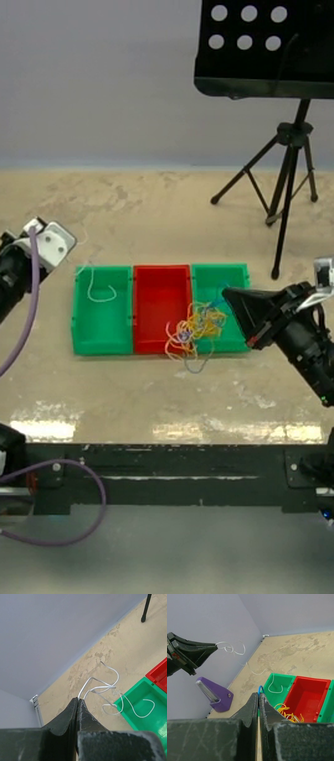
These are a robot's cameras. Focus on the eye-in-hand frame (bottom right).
the red bin located at (x=310, y=698)/the point at (x=332, y=642) closer to camera ... the red bin located at (x=310, y=698)
closer one (the point at (x=309, y=623), the point at (x=171, y=645)) ... the point at (x=171, y=645)
depth at the point at (x=231, y=688) ... 81.9 cm
the red bin located at (x=310, y=698) → the point at (x=332, y=642) length ... 30.3 cm
nearer to lens (the point at (x=246, y=633) / the point at (x=243, y=741)) ... the point at (x=243, y=741)
viewer distance to the point at (x=276, y=634) ... 93.9 cm
